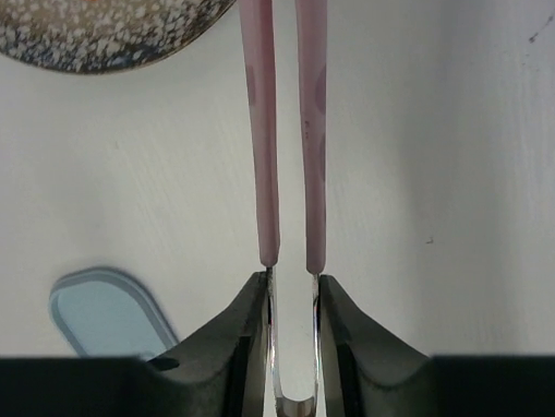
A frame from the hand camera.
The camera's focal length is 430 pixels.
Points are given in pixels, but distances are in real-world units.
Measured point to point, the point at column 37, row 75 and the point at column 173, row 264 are 15 cm apart.
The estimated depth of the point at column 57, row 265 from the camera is 35 cm.
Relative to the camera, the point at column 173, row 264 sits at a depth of 32 cm.
